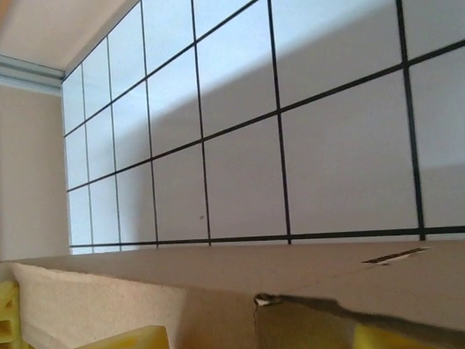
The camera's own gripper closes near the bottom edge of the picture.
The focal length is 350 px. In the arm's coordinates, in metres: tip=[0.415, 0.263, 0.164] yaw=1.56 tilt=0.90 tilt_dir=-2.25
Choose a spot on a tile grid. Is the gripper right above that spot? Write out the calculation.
Tile grid: pixel (323, 132)
Spot straight below the gripper: (260, 342)
Offset right in the image ≈ -0.071 m, ignoring height (the point only appears right of the landing spot because of the viewpoint)
Offset up in the image ≈ 0.099 m
Image right, in the arm's axes = (cos(yaw), sin(yaw)) = (cos(1.56), sin(1.56)) = (0.011, 1.000)
Image up, in the arm's axes = (-sin(yaw), cos(yaw)) = (-1.000, 0.011)
Move = offset right · image right + offset up · image up = -0.071 · (0.011, 1.000) + 0.099 · (-1.000, 0.011) = (-0.100, -0.070) m
Target = tip + move = (0.415, 0.263) + (-0.100, -0.070) = (0.315, 0.193) m
Length of the move = √((-0.100)² + (-0.070)²) = 0.122 m
Lined up (within 0.02 m)? 0.122 ≥ 0.02, so no
